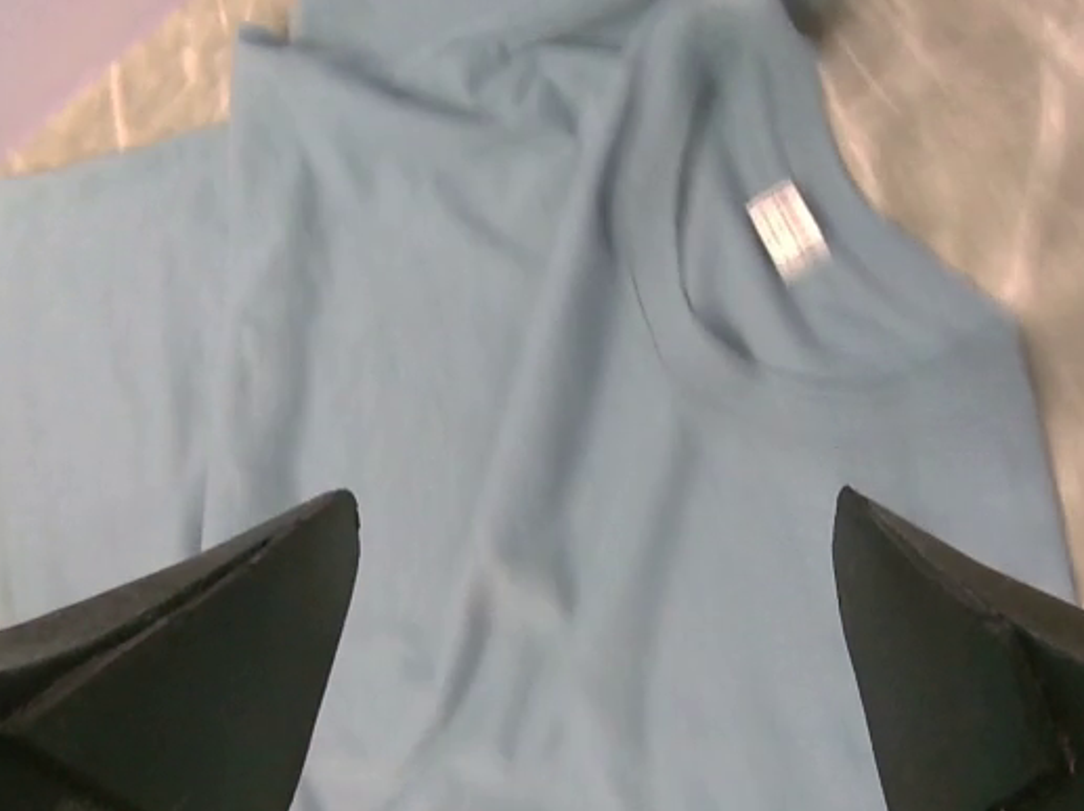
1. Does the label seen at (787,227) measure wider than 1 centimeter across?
yes
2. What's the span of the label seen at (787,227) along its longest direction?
3.5 centimeters
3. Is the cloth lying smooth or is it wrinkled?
The cloth is wrinkled, with several loose creases running through it.
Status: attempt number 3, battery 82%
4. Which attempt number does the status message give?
The status message gives attempt number 3.
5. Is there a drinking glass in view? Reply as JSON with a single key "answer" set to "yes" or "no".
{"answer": "no"}
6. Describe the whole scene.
A blue-grey garment that looks like a shirt lies spread over a brownish, streaked surface, with a small pale label near its neckline. Two dark gripper fingers reach in from the lower left and lower right, and a plain purplish area shows in the top left corner. The picture is somewhat blurry.
